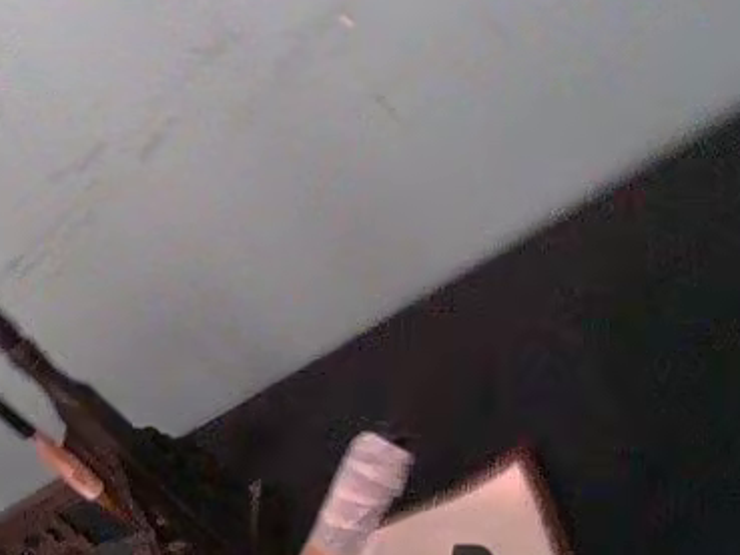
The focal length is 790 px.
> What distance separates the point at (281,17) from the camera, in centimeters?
38.8 cm
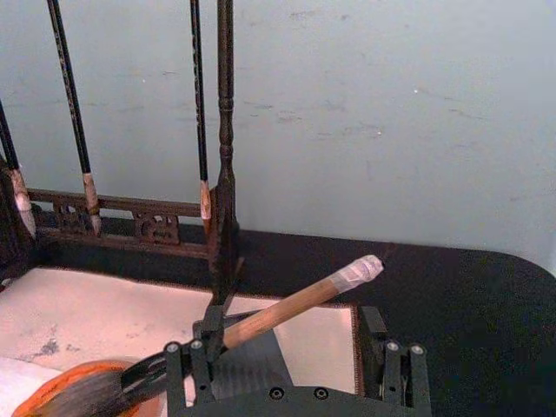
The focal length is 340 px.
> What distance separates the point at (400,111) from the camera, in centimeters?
41.9 cm
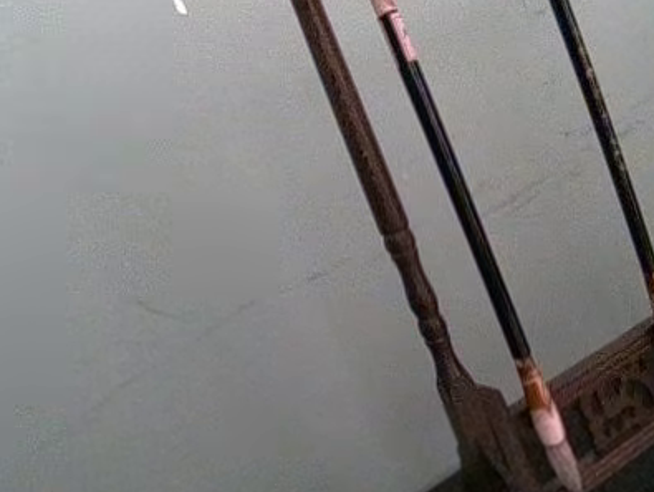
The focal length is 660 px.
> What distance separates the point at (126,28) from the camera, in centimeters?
36.2 cm
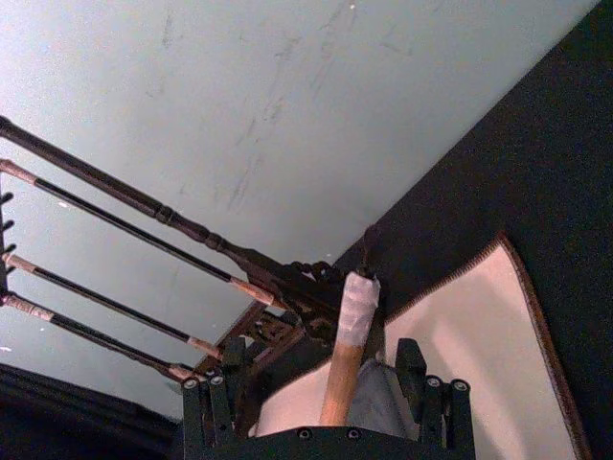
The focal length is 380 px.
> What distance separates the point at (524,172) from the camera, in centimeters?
26.3 cm
